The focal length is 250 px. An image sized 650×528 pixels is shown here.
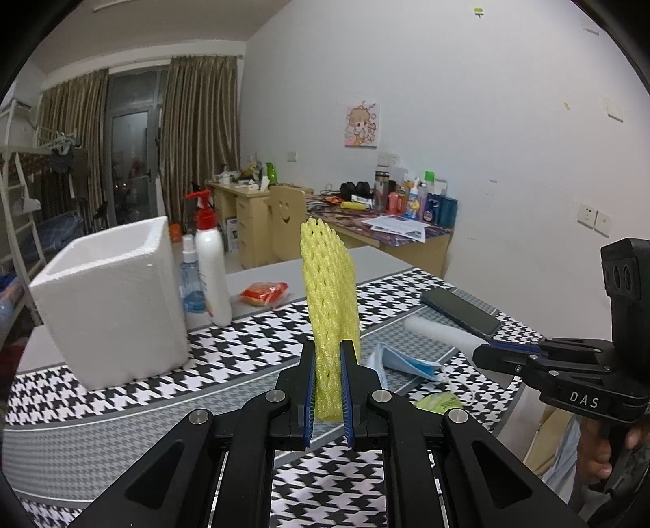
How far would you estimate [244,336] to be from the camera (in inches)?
13.57

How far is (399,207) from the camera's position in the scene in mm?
1189

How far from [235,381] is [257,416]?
0.230 m

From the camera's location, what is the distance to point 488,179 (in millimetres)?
904

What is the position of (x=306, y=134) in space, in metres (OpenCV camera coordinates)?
(-0.171, -1.273, 1.875)

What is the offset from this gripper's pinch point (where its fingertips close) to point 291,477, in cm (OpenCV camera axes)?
(-3.1, 13.8, 4.2)

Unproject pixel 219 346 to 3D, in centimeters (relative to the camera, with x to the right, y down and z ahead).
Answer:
(-15.0, 8.8, 31.8)

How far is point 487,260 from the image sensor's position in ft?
3.327

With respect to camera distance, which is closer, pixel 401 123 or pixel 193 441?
pixel 193 441

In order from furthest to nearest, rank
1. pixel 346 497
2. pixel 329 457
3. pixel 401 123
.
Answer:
pixel 401 123 > pixel 329 457 > pixel 346 497

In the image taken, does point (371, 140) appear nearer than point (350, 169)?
Yes

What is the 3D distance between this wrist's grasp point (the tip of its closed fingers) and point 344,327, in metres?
0.015

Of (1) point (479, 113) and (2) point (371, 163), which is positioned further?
(2) point (371, 163)

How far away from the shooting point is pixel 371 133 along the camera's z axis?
53.38 inches

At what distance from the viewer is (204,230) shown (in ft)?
0.992

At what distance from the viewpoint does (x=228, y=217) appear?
2.436 meters

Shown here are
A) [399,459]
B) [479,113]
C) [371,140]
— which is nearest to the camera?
[399,459]

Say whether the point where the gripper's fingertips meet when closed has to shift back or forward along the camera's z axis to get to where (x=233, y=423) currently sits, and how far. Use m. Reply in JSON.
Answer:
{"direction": "back", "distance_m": 0.061}

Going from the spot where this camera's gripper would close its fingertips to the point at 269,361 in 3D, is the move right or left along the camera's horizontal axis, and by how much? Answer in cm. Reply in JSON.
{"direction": "left", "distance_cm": 7.3}

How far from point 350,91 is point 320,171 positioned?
2.280ft

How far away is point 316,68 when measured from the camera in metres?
1.530

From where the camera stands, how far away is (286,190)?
1153 millimetres

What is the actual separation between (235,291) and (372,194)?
116.7 centimetres

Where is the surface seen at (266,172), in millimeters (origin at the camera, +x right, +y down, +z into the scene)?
(-650, -1194, 2464)

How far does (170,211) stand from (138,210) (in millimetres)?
589

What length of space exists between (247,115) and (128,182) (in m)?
1.971

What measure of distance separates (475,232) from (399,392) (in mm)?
1057
